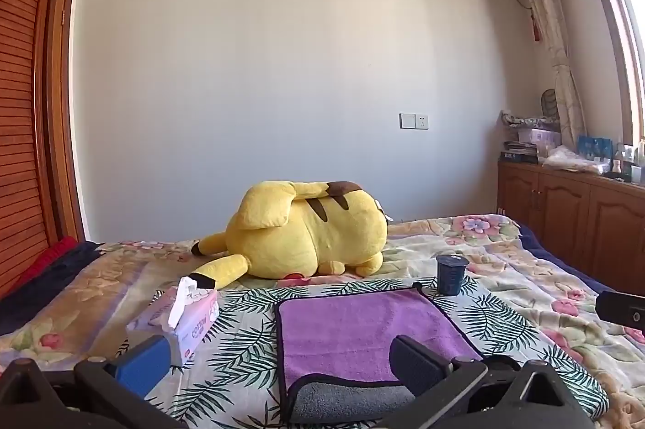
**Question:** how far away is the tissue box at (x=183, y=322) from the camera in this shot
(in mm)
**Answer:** Close to 443 mm.

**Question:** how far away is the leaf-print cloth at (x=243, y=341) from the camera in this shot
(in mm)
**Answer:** Close to 494 mm.

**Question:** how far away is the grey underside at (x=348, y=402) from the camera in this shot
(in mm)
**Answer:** Close to 325 mm.

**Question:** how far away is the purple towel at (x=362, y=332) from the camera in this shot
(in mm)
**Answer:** Close to 492 mm.

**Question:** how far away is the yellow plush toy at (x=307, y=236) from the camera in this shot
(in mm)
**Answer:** Close to 755 mm.

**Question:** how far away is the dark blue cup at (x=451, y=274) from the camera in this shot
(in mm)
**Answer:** Close to 581 mm.

